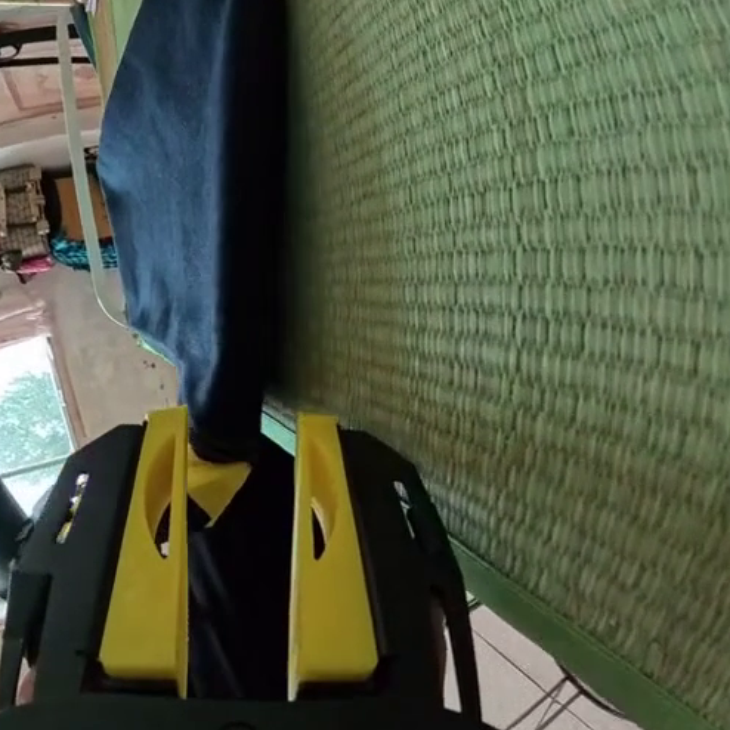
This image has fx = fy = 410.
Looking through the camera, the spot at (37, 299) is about 1.956 m away.
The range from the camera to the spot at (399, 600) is 0.070 m.
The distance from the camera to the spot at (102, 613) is 0.051 m.
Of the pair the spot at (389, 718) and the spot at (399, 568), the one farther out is the spot at (399, 568).
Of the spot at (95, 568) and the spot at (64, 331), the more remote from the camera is the spot at (64, 331).
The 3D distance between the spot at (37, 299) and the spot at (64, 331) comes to 0.291 m.
